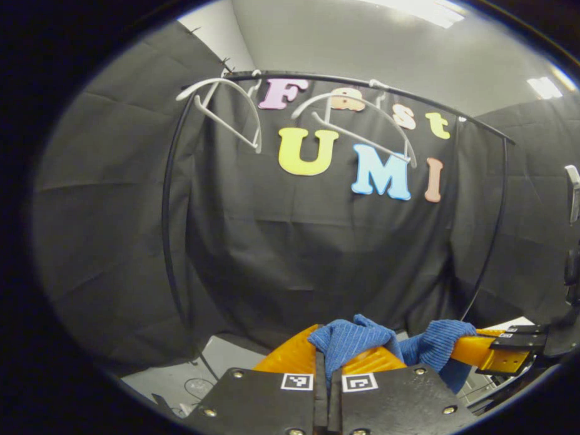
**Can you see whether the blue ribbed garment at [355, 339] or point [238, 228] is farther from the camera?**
Point [238, 228].

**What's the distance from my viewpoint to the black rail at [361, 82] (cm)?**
34.0 centimeters.

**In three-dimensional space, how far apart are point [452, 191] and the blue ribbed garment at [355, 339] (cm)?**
129.3 centimeters.

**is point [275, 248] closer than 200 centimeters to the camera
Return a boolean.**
True

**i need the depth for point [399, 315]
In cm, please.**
93.0 centimeters.

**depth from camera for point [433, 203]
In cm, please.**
94.9 centimeters.

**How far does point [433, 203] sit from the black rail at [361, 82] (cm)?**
94.9 centimeters.

